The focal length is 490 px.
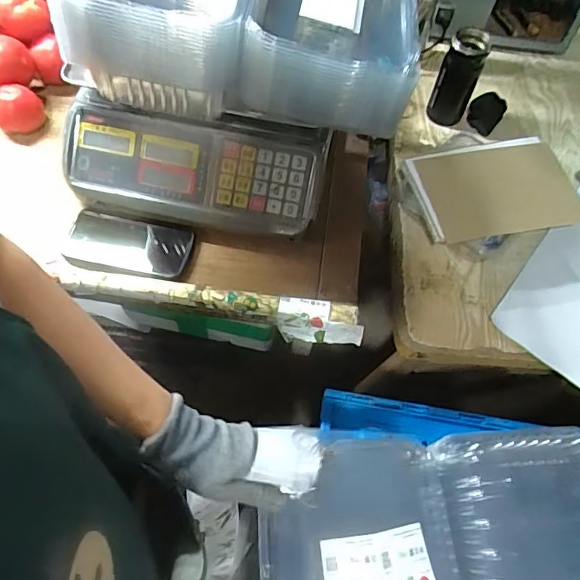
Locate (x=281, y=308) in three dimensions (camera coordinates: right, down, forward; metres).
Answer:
(-0.010, 0.022, 0.583)

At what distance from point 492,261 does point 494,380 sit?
1.181ft

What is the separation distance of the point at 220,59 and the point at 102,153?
23.5cm

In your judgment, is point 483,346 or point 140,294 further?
point 483,346

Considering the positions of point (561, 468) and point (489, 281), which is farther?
point (489, 281)

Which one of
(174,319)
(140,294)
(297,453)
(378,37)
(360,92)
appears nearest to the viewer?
(297,453)

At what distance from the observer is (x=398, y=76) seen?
0.471 metres

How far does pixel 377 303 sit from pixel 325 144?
83.7 centimetres

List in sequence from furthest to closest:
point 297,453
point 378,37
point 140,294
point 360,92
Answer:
point 378,37, point 140,294, point 360,92, point 297,453

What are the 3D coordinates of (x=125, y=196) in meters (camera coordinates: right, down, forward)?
(-0.212, -0.121, 0.633)

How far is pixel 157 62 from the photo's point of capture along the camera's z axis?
495 millimetres

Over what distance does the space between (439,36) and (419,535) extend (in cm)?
86.2

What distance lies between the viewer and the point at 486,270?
709 millimetres

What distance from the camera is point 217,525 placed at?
1.774 feet

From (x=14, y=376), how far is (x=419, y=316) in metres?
0.546

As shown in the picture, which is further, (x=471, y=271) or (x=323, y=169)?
(x=471, y=271)

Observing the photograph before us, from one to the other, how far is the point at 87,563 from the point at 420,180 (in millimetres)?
591

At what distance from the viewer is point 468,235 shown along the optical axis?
652mm

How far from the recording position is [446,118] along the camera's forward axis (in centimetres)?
85.3

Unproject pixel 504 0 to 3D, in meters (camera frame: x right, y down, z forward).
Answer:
(0.406, -0.550, 0.931)

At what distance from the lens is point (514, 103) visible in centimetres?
85.6

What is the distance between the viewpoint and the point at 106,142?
629 millimetres

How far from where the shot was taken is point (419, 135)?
32.78 inches
